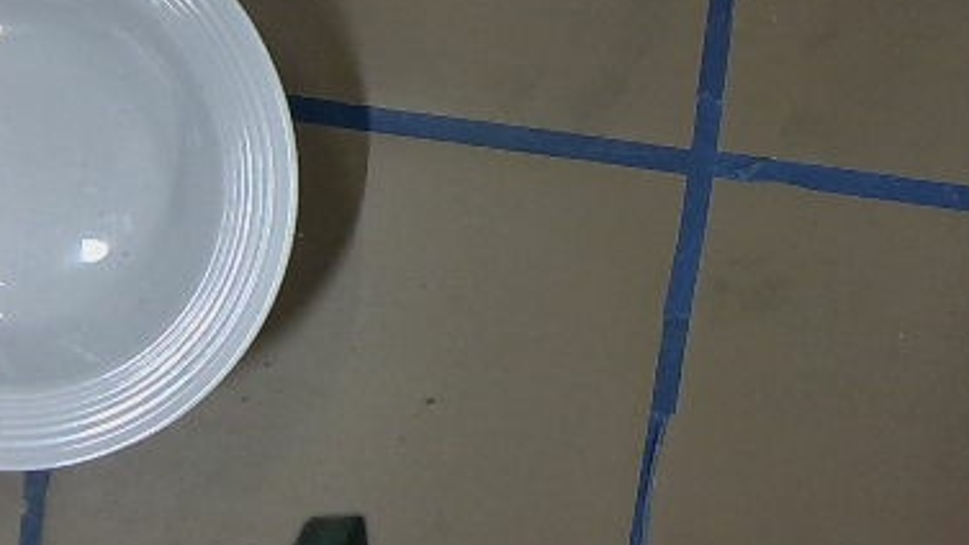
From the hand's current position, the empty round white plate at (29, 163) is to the left.
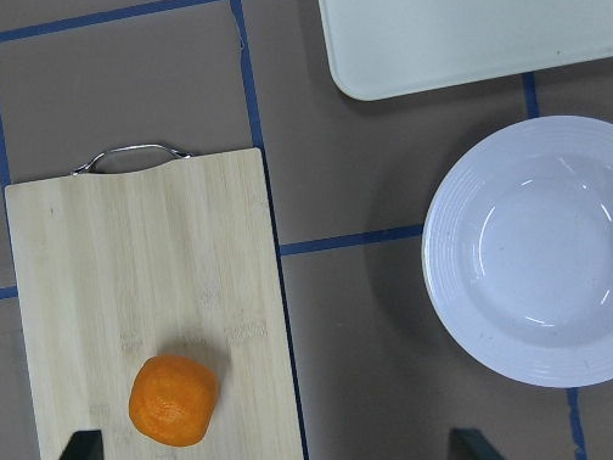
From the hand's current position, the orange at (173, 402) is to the left.
